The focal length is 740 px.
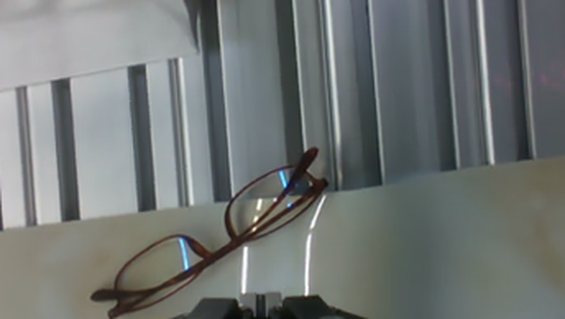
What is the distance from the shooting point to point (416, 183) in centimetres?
38.8

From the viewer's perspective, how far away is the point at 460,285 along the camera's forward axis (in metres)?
0.393

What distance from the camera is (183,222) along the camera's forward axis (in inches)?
15.29

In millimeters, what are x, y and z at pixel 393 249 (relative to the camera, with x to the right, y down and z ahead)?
(58, 46, 391)

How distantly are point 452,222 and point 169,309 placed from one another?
0.503ft

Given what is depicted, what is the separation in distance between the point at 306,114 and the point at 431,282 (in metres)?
0.108

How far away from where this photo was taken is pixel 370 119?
1.273ft

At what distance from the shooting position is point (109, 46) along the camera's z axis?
0.379 meters

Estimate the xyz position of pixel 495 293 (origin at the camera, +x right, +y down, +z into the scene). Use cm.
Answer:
(11.0, 6.9, 39.4)

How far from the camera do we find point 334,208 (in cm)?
38.8

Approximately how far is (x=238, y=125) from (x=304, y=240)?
6.9cm

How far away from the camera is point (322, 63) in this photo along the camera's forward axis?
385mm

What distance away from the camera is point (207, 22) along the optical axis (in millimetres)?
384

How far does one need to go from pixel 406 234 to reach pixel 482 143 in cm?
6.2

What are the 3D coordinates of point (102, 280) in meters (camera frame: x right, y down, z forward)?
(-0.093, 0.062, 0.390)

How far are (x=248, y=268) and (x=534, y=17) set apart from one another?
19.8 centimetres

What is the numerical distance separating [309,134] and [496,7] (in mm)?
118

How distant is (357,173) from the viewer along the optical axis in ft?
1.279
